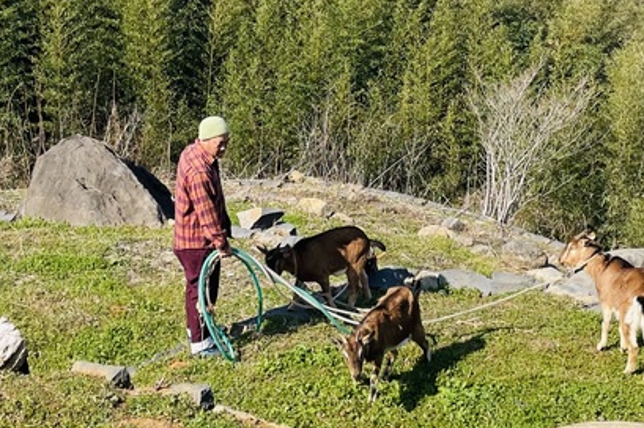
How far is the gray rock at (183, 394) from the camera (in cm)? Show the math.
Edges: (159, 388), (212, 409)
Actual size: about 38.5 cm
Size in pixels = sqrt((212 - 159)^2 + (409 - 388)^2) = 57 px
Focal length: about 1050 px
Distance from the camera = focal length * actual size / size in pixels = 1050 * 38.5 / 57 = 709.2 cm
